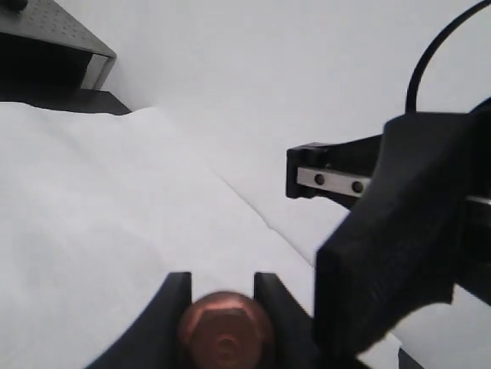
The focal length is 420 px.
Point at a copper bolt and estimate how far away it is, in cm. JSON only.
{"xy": [225, 342], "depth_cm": 8.9}
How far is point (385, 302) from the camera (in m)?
0.089
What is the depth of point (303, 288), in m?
0.616
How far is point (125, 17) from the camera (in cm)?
78.9
